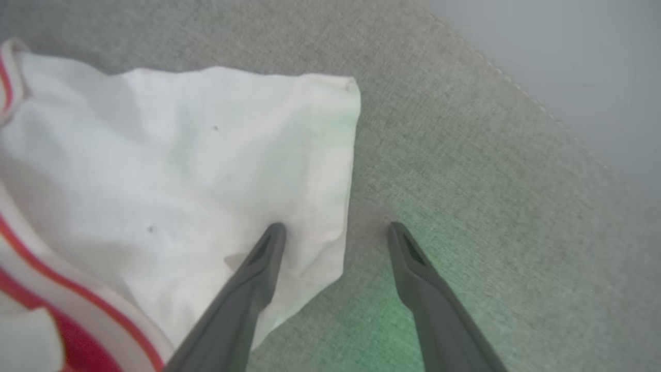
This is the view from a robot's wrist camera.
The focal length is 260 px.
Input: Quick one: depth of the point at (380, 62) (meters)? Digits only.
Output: 0.127
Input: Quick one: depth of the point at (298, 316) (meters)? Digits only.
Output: 0.125
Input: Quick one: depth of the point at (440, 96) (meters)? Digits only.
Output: 0.128
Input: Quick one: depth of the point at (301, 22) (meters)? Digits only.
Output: 0.125
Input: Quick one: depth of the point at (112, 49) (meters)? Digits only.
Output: 0.116
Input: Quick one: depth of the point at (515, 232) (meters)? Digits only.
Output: 0.129
